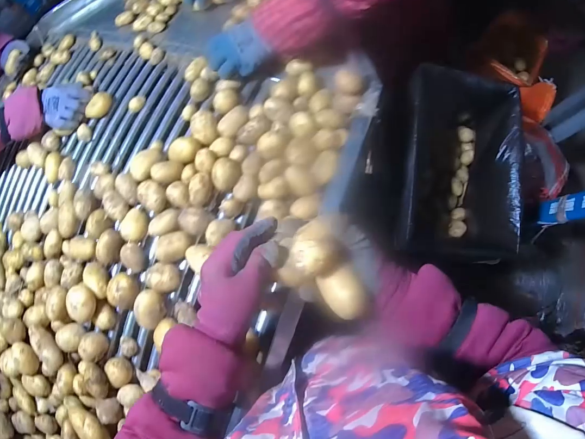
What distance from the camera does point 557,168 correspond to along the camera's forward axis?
0.759 meters

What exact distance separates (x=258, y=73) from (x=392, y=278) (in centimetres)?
45.7

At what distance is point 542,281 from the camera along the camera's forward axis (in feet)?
3.878

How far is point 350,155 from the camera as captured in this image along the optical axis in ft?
1.614

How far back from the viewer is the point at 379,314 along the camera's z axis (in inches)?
14.58

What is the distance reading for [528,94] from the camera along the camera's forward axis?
0.737 metres

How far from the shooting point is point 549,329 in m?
1.133

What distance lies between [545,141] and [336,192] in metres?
0.738

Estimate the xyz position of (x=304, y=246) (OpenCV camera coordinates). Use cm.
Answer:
(1.2, 2.8, 34.5)

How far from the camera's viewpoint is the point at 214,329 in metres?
0.325

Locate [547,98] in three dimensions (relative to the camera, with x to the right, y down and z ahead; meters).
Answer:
(0.738, -0.362, 0.724)

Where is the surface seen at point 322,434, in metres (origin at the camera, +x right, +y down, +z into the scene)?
(0.013, 0.132, 0.174)

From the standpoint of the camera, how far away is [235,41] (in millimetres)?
502

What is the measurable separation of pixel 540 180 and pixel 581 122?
9.61 inches

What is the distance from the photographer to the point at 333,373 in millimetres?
271
